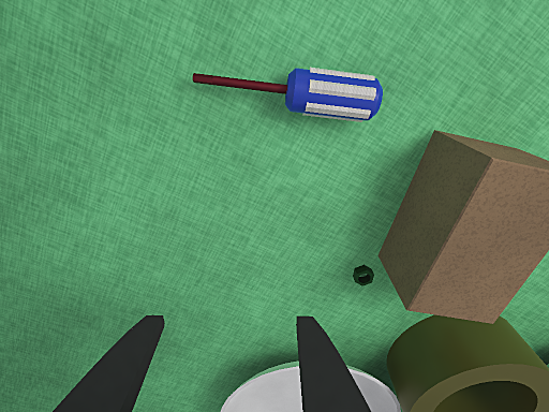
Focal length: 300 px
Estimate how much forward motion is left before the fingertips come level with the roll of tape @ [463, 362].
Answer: 3.6 cm
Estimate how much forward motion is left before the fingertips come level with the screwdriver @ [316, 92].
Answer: 5.5 cm
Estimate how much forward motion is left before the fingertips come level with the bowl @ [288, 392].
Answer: 7.3 cm
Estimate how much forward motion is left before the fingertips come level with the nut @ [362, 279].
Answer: 7.5 cm
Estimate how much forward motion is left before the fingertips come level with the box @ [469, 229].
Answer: 2.4 cm
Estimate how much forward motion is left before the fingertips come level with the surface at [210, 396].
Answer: 7.7 cm
